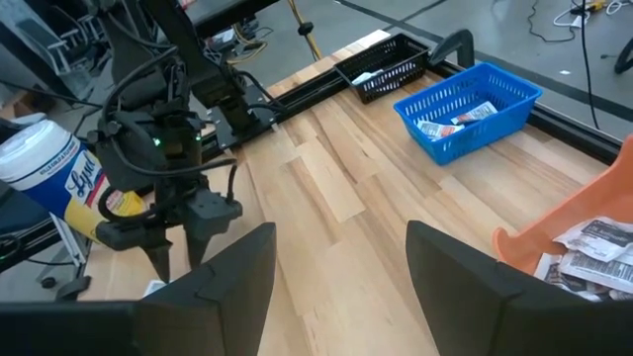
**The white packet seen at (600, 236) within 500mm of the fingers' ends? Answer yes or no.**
Yes

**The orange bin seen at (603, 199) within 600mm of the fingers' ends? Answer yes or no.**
Yes

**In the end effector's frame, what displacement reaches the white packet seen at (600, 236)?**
253mm right, 95mm down, 159mm forward

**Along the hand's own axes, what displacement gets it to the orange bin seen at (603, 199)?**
273mm right, 71mm down, 188mm forward

